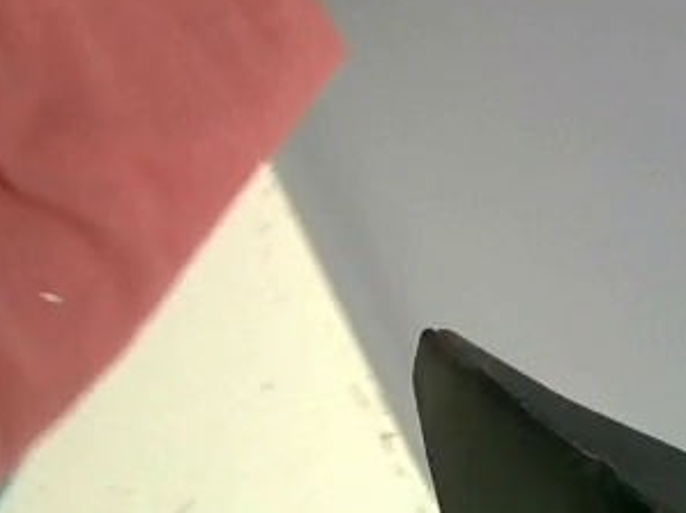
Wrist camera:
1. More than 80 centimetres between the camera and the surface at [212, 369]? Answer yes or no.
no
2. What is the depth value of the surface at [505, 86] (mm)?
392 millimetres
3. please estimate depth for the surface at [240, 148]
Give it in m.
0.320 metres
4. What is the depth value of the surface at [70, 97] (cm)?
26.5 centimetres
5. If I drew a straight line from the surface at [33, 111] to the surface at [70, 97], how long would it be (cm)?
1.6 centimetres
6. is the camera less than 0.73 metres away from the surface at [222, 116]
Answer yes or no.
yes
